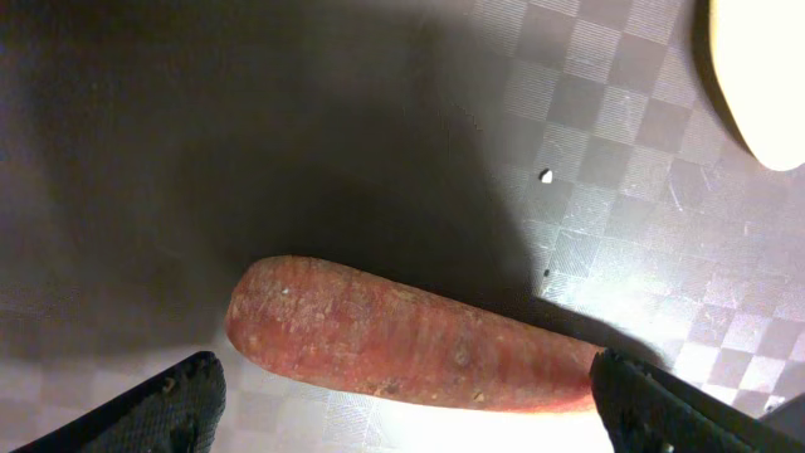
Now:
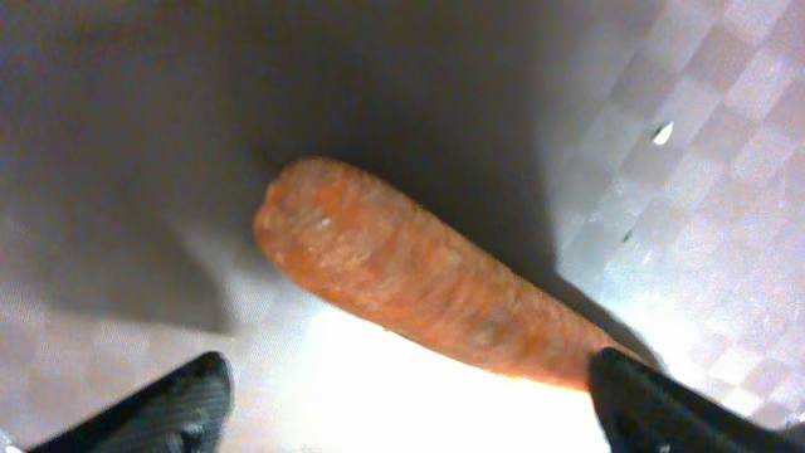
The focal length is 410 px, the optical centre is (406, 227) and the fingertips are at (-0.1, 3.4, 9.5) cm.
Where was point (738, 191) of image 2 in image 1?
[636, 207]
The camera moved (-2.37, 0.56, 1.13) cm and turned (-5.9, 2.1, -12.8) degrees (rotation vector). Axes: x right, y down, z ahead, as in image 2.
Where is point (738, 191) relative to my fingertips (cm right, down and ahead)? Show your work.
Match in image 1: (636, 207)
Lens distortion: small
Without the rotation = (636, 207) rotated by (5.9, -2.1, 12.8) degrees = (621, 215)
Disparity in x = 621 - 738 = -117 px
Pixels from centre = 621 - 406 = 215 px
Depth = (focal length * move right - pixels from centre * move ahead) / disparity = (410 * (-2.37) - 215 * 1.13) / (-117) = (-971.7 - 242.95) / (-117) = -1214.65 / (-117) = 10.4 cm
Right of the camera ~ 8.6 cm
Down from the camera ~ -0.9 cm
From the fingertips = (right, down, depth) - fingertips = (8.6, -0.9, 10.4) - (-0.1, 3.4, 9.5) = (8.7, -4.3, 0.9) cm
Would the fingertips close on that exact spot? no
